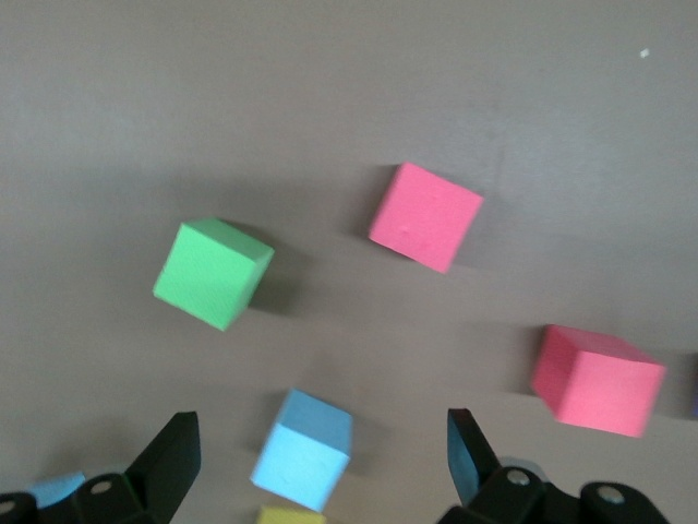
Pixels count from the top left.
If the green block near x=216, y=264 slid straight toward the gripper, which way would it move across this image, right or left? right
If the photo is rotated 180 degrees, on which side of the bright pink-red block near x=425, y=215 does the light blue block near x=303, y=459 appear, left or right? right
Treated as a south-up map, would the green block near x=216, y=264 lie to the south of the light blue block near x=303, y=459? yes
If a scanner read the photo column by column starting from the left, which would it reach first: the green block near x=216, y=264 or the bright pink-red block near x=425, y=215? the green block
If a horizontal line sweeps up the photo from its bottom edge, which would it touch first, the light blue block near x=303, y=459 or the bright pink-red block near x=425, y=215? the light blue block
